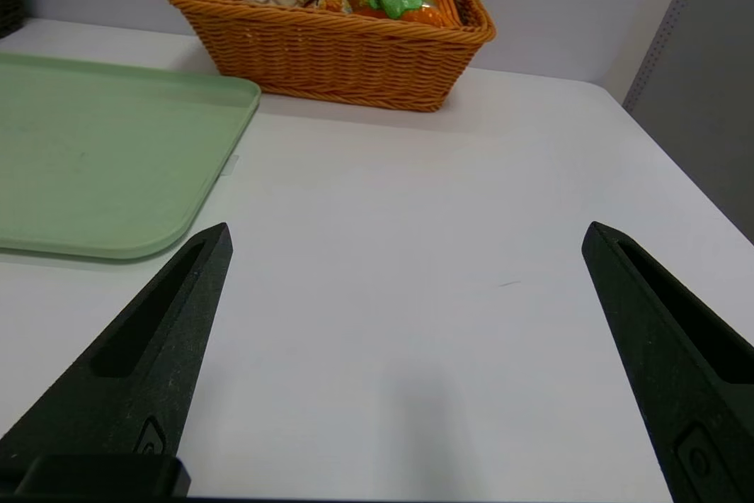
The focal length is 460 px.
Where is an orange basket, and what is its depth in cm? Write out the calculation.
Pixel: (316, 54)
Edges: (210, 55), (473, 55)
Size in the image = 473 - 210 = 263 px
Real size ≈ 24.6 cm
Distance = focal length · real size / size in the image = 460 · 24.6 / 263 = 43.0 cm
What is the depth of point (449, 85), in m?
0.441
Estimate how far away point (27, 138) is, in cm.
34.9
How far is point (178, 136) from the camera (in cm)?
37.2
